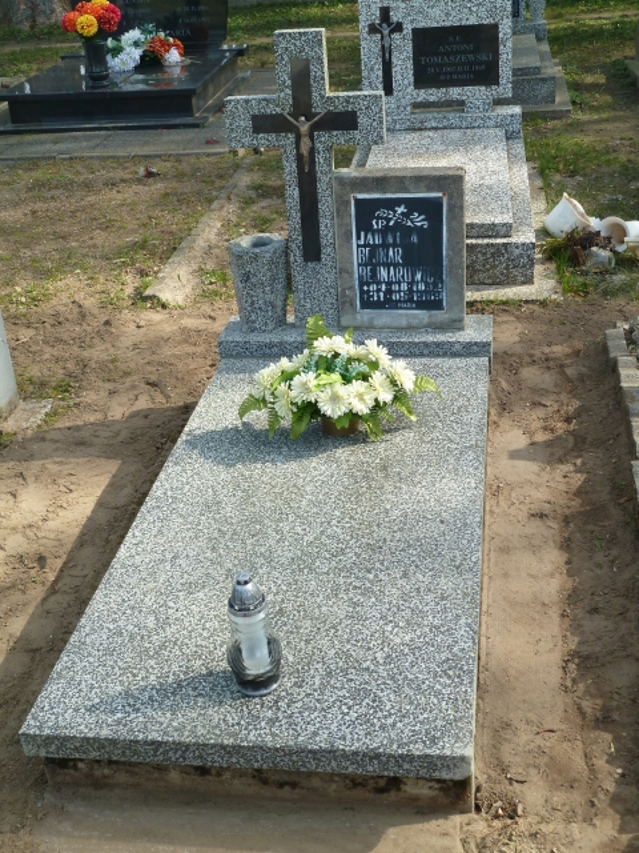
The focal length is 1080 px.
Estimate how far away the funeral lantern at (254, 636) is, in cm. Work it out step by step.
Edges: (250, 574), (250, 696)
Physical size ≈ 24.2 cm
Size in the image = 696 - 574 = 122 px
Distance from the camera = focal length × physical size / size in the image = 1080 × 24.2 / 122 = 214.2 cm
